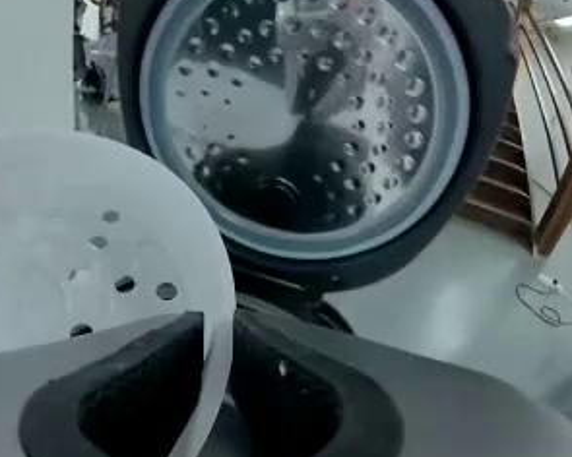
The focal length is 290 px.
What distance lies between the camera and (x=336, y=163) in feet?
0.685

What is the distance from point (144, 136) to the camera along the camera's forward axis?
8.15 inches

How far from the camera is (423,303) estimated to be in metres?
1.455

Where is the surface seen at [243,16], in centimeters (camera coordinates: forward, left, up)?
(15.2, 2.2, 13.2)

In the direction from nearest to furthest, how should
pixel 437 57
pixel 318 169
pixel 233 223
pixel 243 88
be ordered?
pixel 437 57
pixel 243 88
pixel 318 169
pixel 233 223

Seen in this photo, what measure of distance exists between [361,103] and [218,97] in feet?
0.325

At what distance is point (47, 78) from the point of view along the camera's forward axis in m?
0.476

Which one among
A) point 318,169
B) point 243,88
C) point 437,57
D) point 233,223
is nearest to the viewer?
point 437,57

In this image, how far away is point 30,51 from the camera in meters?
0.404

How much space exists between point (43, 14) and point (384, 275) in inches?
31.13

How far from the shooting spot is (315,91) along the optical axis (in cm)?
17.9

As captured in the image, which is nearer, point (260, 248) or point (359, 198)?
point (359, 198)

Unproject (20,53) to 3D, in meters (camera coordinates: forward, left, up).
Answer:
(0.384, 0.559, 0.361)

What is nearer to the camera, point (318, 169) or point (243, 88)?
point (243, 88)

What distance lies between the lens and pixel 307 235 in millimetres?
250

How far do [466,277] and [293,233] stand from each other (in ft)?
5.887

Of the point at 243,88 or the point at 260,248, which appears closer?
the point at 243,88

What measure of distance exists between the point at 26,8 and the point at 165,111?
587 mm

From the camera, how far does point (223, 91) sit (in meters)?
0.186

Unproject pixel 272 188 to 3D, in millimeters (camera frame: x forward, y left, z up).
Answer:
(230, 10, 31)

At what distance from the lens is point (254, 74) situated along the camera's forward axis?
177 millimetres

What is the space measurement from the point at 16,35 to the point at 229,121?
24.50 inches

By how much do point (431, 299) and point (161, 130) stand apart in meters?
1.592
